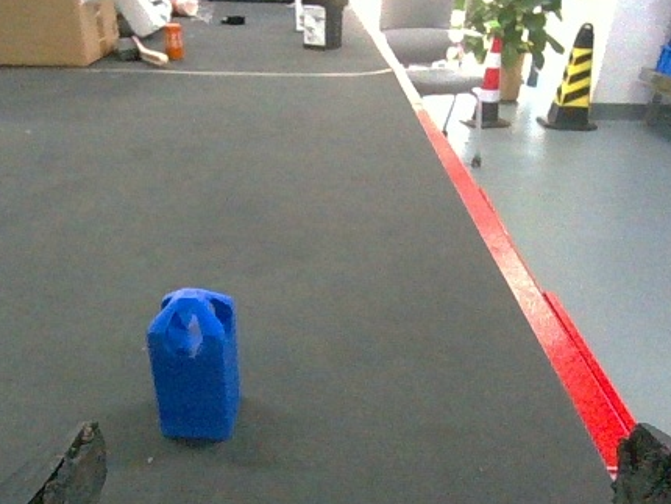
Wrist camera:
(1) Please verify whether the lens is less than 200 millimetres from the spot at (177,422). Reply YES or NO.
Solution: NO.
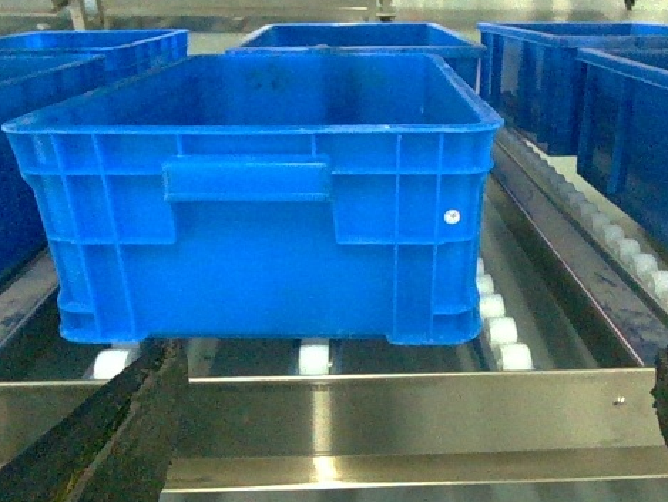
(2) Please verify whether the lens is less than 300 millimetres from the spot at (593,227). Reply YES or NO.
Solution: NO.
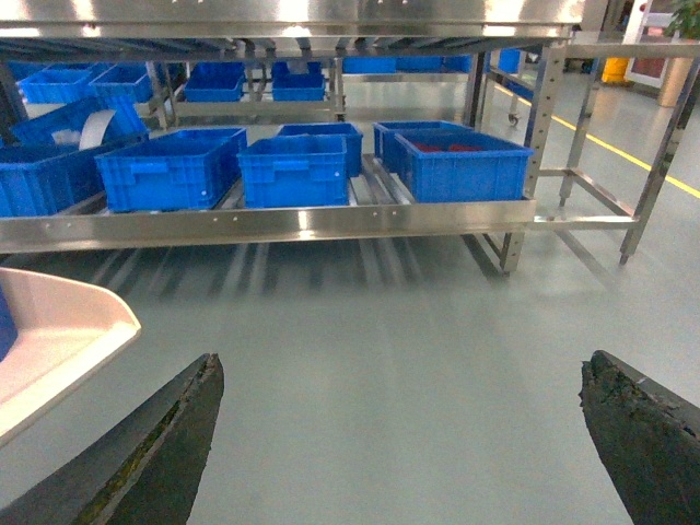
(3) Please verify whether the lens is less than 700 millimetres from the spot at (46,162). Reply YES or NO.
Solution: NO.
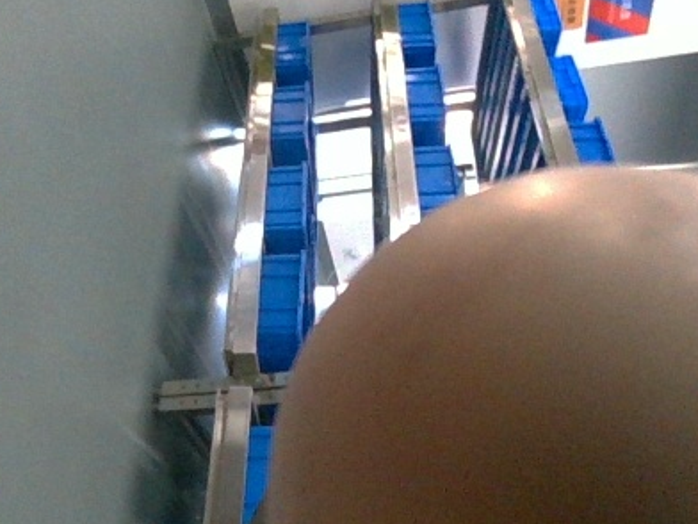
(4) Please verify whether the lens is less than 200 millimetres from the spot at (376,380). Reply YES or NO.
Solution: YES.
